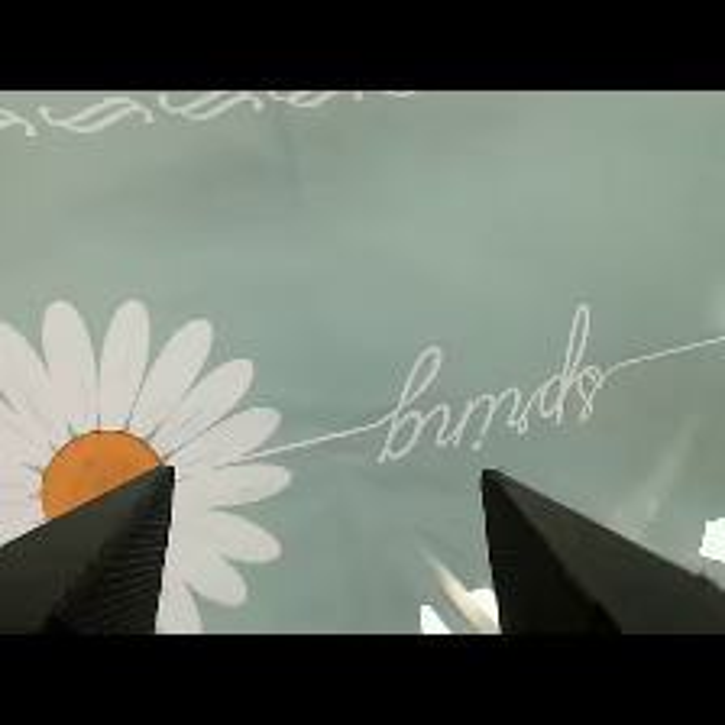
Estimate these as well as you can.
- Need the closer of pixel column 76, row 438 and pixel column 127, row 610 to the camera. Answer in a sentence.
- In this photo, of pixel column 76, row 438 and pixel column 127, row 610, the one closer to the camera is pixel column 127, row 610.
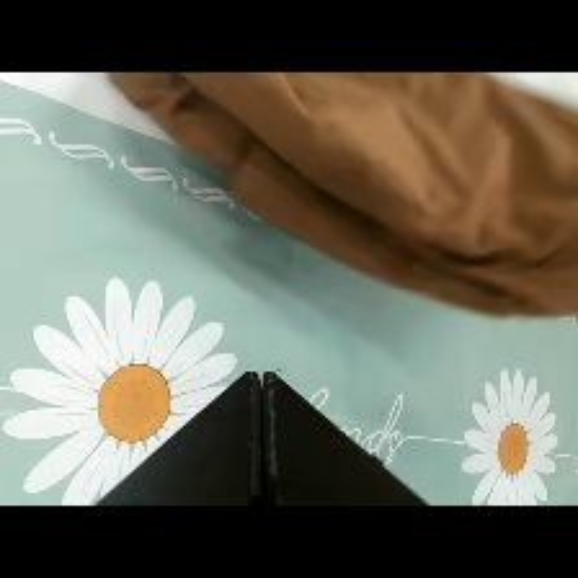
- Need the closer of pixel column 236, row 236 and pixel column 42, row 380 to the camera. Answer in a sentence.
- In this photo, of pixel column 236, row 236 and pixel column 42, row 380, the one closer to the camera is pixel column 42, row 380.
